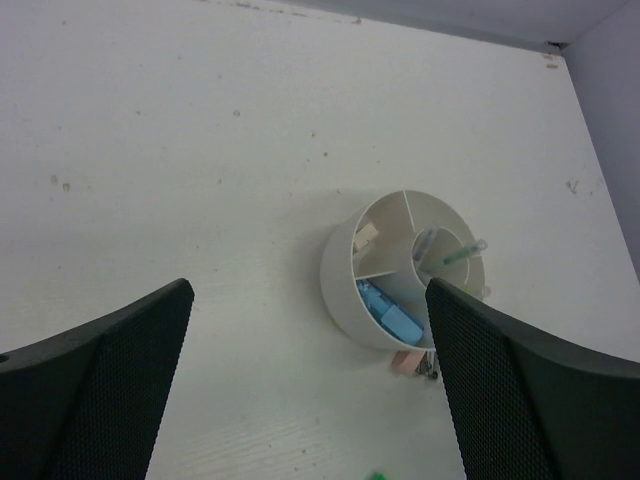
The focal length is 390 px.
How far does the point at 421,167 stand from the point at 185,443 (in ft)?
1.332

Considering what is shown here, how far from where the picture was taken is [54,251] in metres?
0.324

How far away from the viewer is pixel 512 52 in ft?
2.166

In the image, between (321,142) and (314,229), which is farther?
(321,142)

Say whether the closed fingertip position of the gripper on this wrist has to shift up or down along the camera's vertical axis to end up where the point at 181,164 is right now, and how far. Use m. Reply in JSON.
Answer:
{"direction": "up", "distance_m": 0.102}

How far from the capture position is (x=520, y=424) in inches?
3.20

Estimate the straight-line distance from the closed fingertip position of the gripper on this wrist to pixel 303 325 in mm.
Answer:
252

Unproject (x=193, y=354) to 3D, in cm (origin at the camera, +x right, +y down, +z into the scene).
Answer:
(-11.8, 9.9, 34.6)

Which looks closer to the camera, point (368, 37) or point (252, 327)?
point (252, 327)

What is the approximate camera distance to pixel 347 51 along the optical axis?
51.1cm

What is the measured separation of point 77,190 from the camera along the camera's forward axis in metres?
0.342

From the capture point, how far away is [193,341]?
34.9cm

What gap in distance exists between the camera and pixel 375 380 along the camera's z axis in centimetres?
40.8

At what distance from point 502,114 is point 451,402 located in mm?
591

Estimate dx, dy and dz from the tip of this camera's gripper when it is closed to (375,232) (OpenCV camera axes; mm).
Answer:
(53, -34, 207)

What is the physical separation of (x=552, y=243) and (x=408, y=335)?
1.181ft

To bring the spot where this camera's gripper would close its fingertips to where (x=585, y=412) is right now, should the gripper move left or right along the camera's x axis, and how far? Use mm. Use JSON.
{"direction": "right", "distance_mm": 49}

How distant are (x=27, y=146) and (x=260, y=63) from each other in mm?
251

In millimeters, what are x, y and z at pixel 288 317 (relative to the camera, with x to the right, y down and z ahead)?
(-38, 74, 389)

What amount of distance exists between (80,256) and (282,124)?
0.244 m

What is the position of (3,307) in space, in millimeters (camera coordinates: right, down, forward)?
(-252, 50, 301)

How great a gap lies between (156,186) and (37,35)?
17.8cm

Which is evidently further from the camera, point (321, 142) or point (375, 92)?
point (375, 92)

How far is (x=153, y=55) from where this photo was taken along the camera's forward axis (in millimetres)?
402

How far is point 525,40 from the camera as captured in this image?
70.4cm

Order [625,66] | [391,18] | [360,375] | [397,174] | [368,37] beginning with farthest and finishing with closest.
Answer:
[625,66]
[391,18]
[368,37]
[397,174]
[360,375]

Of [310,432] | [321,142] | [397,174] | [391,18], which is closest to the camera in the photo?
[310,432]
